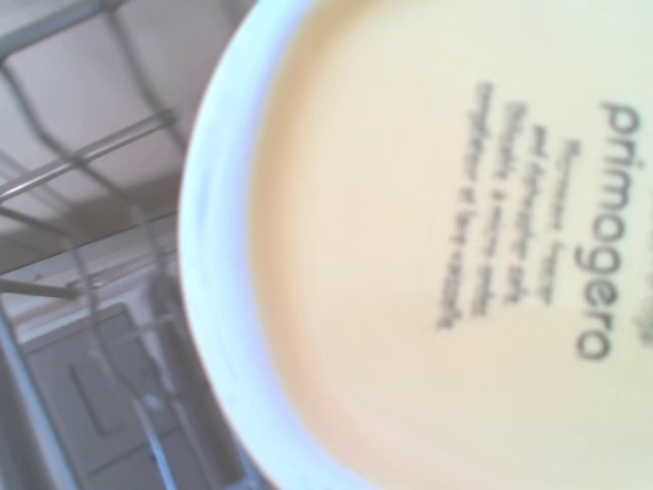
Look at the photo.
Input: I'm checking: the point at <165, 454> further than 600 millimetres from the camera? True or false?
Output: False
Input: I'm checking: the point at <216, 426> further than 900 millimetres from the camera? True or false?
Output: False
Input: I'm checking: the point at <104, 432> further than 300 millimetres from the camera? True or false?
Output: True
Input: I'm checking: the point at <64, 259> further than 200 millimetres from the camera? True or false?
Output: True
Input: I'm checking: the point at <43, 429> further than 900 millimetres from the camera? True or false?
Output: False
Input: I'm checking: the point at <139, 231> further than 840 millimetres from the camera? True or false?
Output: False
